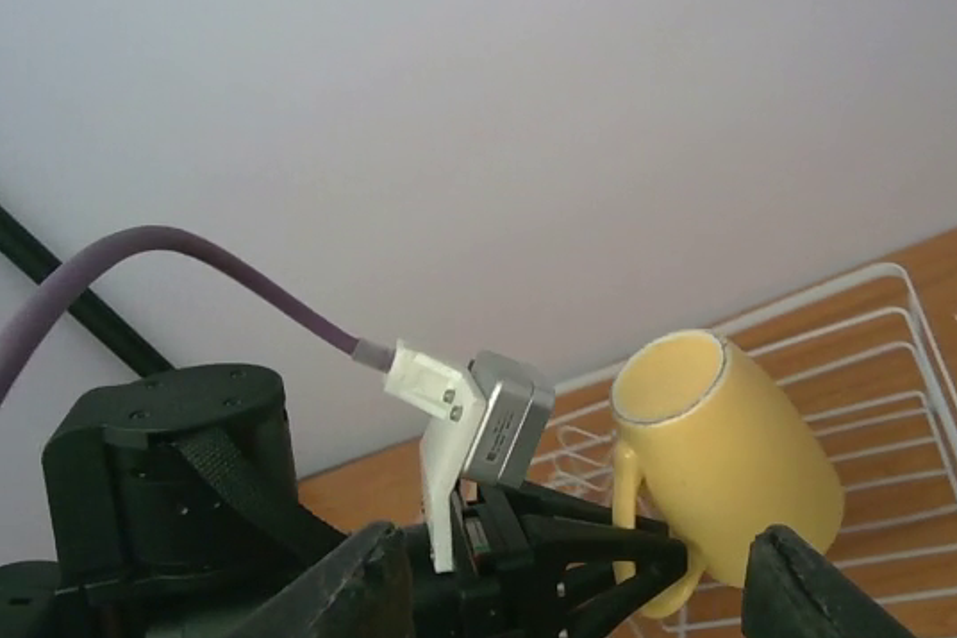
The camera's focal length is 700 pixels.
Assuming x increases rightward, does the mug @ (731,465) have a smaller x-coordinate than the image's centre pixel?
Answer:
No
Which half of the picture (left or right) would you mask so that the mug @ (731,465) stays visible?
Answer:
Left
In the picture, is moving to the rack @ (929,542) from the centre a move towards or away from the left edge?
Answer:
Away from
